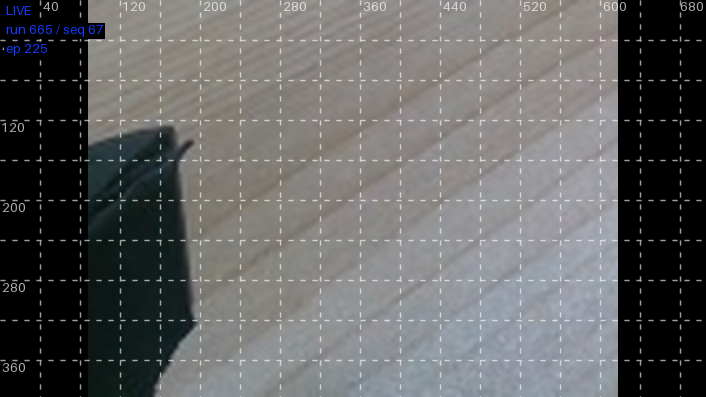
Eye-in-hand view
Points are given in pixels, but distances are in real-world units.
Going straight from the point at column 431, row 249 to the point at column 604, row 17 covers 6.2 centimetres.
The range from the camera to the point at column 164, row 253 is 9.1 centimetres.
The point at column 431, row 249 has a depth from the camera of 14.5 centimetres.
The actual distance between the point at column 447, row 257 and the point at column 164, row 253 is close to 6.3 centimetres.
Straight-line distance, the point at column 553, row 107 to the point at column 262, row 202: 5.6 centimetres.
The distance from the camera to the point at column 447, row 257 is 14.4 centimetres.
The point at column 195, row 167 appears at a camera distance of 15.7 centimetres.
